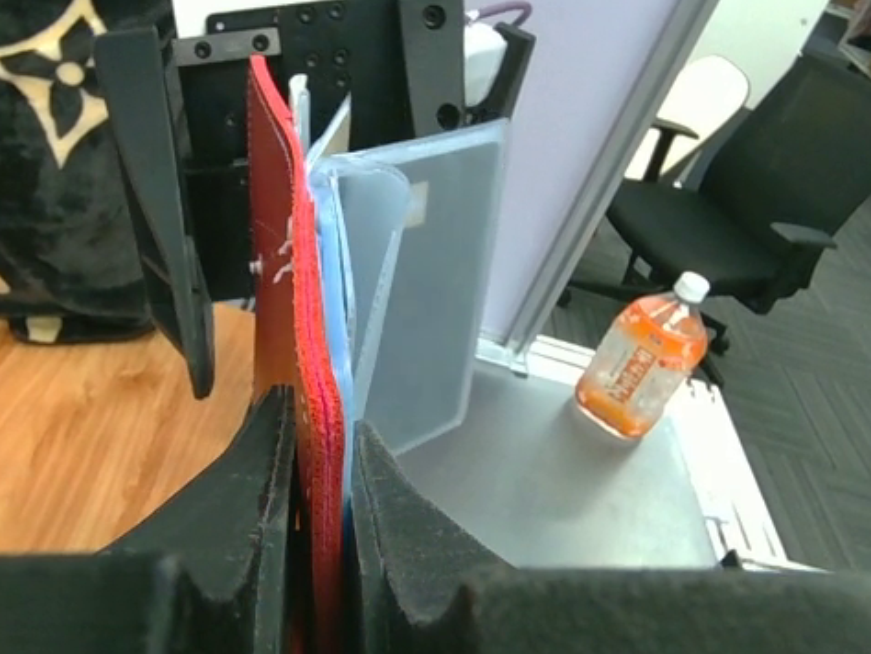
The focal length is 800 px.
What size is the orange bottle along its longest edge? In centimeters, please. Roughly is fine. Say it as you would aloud.
Twenty centimetres

Can you estimate how wide the orange bottle actually is? In centimeters, please. Roughly is fine. Say it as you would aloud.
Nine centimetres

What distance is the orange bottle from the camera at? In centimeters, please. Roughly is fine. Say it as you would aloud.
Eighty-five centimetres

